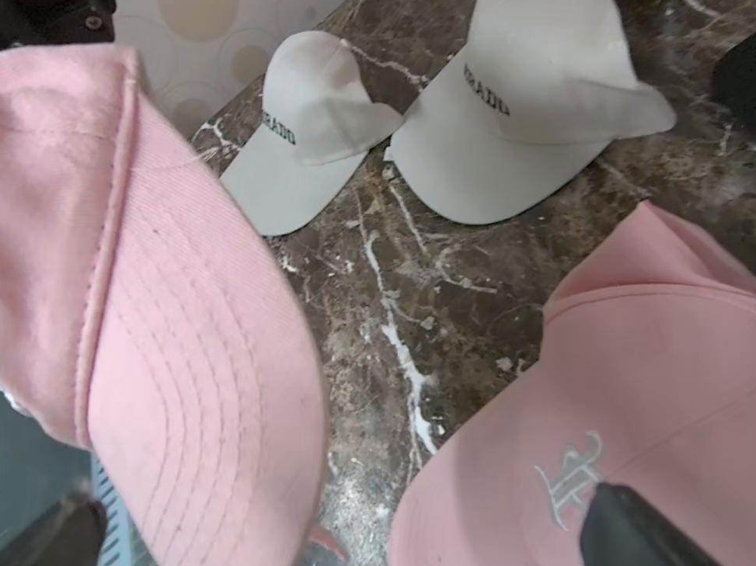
**Question:** Does the off-white cap near column 538, row 93 fall short of being as close to the camera as the white LA logo near column 579, row 478? Answer in JSON.
**Answer:** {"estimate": "yes"}

**Question:** After mirroring the image left-to-right, on which side of the gripper, left or right, would the white LA logo near column 579, row 478 sit? Answer in JSON.
**Answer:** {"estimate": "left"}

**Question:** If the gripper ignored the item closer to the image's top edge, which of the white LA logo near column 579, row 478 or the off-white cap near column 538, row 93 would it pick? Answer in JSON.
**Answer:** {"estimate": "the white LA logo"}

